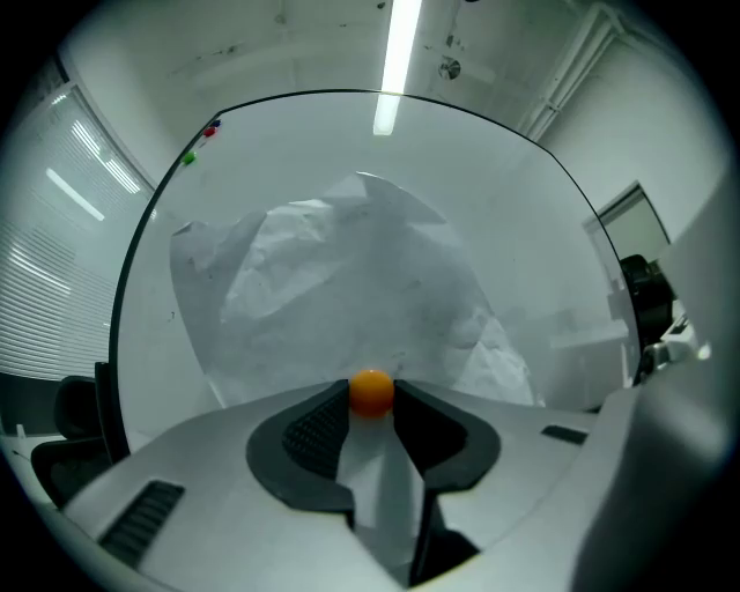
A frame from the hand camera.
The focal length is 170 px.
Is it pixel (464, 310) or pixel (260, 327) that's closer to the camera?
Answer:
pixel (260, 327)
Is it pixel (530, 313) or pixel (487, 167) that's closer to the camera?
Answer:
pixel (530, 313)
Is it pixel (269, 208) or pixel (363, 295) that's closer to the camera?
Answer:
pixel (363, 295)
